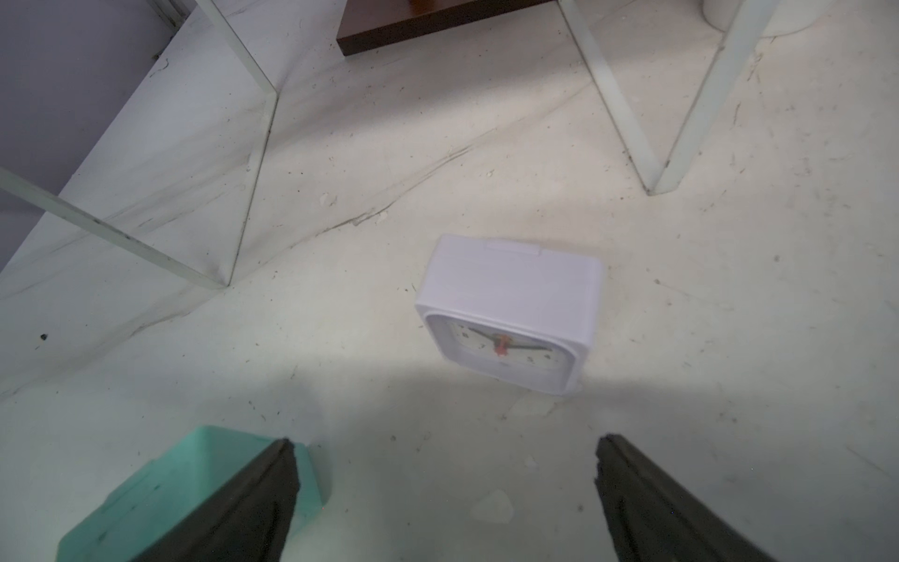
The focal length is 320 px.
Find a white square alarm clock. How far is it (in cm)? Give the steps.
Pixel: (507, 301)
Endpoints: (418, 291), (594, 331)
Apparent size = √((594 - 418)² + (331 - 291)²) = 180 px
True size ≈ 5.9 cm
Depth = focal length × true size / apparent size = 320 × 5.9 / 180 = 10.5 cm
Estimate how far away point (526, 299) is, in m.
0.10
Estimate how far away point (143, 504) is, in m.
0.10
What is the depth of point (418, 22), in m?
0.29
